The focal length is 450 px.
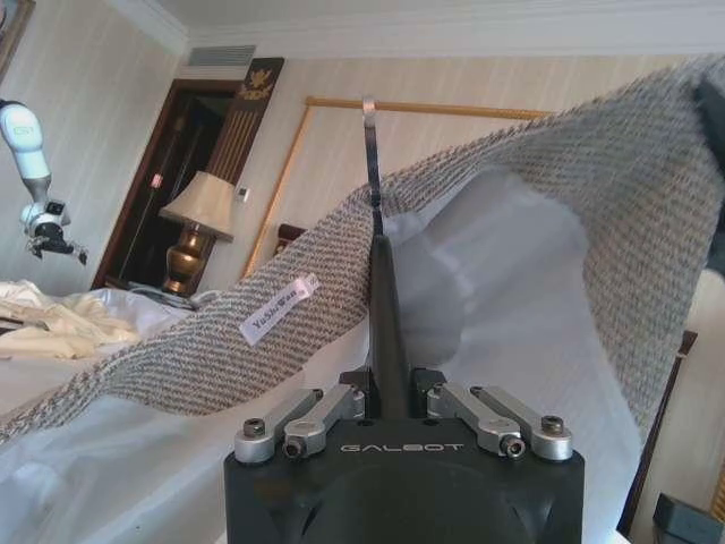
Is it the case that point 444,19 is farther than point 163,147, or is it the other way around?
point 163,147

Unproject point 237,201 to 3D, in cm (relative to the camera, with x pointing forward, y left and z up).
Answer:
(285.7, 81.8, 49.3)

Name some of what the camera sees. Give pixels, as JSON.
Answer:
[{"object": "small white label", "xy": [272, 313]}, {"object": "black clothes hanger", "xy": [385, 330]}]

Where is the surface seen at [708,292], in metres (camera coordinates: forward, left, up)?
(1.572, -1.219, -0.053)

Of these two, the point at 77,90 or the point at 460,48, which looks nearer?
the point at 460,48

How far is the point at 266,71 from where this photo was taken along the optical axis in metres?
2.982

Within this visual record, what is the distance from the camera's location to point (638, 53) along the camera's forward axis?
6.146 ft

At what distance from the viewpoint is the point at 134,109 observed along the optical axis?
3.411 m

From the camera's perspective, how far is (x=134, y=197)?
3476 mm

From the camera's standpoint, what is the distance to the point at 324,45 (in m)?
2.799

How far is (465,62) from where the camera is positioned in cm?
227.4

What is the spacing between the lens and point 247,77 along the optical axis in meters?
3.066

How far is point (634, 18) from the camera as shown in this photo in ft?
6.263

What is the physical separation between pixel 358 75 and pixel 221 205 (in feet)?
3.626

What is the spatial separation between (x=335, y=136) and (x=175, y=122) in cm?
172.9

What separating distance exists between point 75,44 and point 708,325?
3.902 meters

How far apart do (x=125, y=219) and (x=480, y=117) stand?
278.2 centimetres

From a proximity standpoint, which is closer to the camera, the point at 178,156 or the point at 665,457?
the point at 665,457
